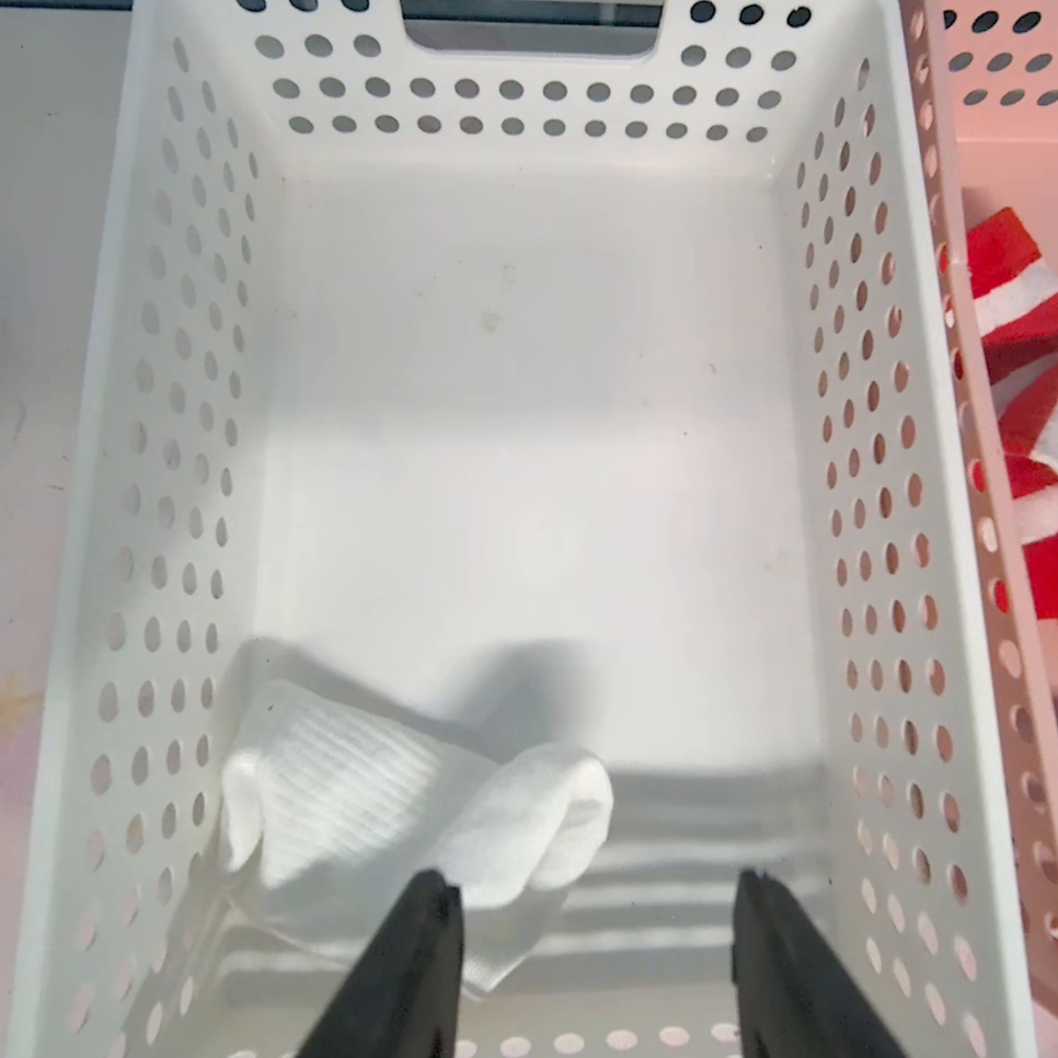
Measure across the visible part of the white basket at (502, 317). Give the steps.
True size ≈ 21.1 cm
Opposite edges: (73, 497), (966, 497)
Size in pixels = 966 - 73 = 893 px
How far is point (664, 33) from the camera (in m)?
0.232
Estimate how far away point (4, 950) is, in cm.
21.9
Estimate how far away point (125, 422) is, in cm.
18.0
